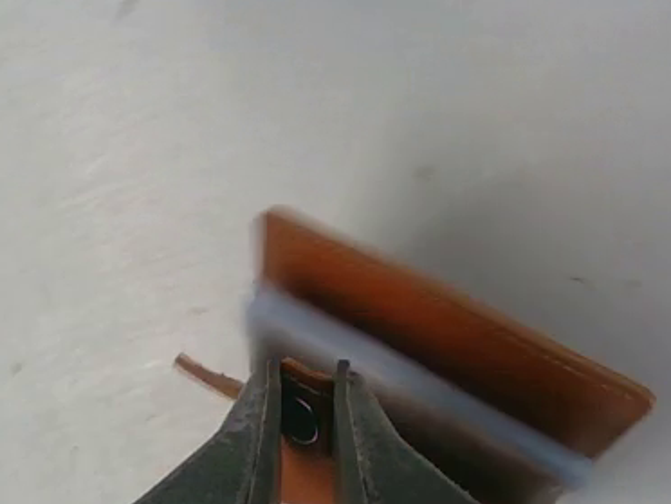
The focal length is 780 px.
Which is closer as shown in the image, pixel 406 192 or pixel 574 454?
pixel 574 454

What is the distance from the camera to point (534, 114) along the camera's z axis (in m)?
0.240

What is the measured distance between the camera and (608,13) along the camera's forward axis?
9.26 inches

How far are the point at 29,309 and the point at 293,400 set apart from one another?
0.168 meters

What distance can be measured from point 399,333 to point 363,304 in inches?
0.44

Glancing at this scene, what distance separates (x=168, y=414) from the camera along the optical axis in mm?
267

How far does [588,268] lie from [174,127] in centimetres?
14.2

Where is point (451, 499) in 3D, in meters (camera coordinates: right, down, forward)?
(0.013, 0.027, 0.085)

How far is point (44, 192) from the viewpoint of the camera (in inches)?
10.83

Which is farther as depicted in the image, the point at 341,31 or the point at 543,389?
the point at 341,31

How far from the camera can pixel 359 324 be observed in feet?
0.631

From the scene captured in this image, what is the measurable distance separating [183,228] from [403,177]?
0.076 m

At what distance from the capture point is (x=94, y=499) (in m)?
0.273

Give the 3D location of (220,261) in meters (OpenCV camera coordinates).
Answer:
(-0.039, 0.003, 0.262)

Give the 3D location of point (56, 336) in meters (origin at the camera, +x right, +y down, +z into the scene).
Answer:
(-0.100, 0.031, 0.275)

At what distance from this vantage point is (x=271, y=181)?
25.8cm

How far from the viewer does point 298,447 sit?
0.150m

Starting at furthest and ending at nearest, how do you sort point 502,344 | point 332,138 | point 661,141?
1. point 332,138
2. point 661,141
3. point 502,344

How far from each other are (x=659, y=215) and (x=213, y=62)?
14.8cm

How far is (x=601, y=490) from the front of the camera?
237mm

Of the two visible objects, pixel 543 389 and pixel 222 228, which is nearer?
pixel 543 389

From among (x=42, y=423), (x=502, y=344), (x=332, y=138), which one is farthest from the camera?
(x=42, y=423)

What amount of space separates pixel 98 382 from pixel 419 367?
0.441 ft
